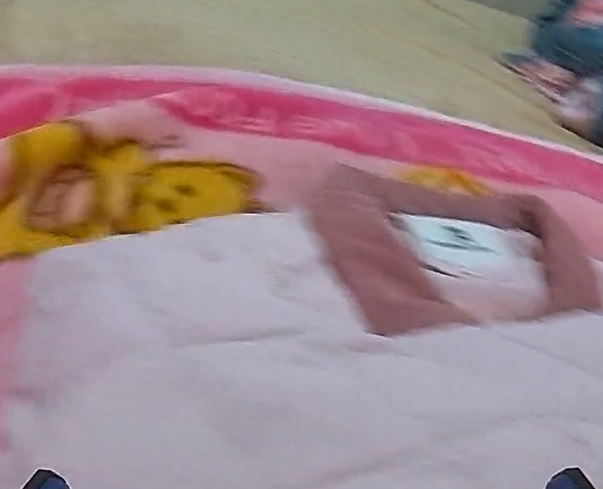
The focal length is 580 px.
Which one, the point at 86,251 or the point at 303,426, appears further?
the point at 86,251

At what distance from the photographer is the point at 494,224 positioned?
0.467m

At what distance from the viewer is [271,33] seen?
88.3 cm

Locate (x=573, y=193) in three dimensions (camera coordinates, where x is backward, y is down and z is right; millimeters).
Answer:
(-603, -65, 307)

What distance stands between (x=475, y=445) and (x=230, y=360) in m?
0.110

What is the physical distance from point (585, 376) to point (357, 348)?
14.4cm

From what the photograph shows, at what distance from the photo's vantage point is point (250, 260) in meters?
0.346

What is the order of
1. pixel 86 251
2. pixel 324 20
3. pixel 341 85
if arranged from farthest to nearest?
pixel 324 20, pixel 341 85, pixel 86 251

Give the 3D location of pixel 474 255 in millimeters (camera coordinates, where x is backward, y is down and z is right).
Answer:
(-426, 6, 131)

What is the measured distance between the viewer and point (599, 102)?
2.580 feet

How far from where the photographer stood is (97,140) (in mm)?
456

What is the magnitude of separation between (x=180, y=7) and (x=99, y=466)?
89.8 cm

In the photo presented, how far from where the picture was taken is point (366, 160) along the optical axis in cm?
54.9

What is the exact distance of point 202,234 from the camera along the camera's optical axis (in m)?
0.359

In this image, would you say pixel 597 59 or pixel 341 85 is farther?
pixel 597 59

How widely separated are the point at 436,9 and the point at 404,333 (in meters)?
1.252

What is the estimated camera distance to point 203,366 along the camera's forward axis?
23.5 cm

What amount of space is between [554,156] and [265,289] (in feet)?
1.679

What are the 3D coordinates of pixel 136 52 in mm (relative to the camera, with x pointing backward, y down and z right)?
(-710, -256, -214)

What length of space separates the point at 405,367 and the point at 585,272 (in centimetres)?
24.7

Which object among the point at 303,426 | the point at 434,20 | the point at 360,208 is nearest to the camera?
the point at 303,426

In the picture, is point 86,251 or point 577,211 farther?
point 577,211

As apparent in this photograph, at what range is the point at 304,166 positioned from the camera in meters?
0.510
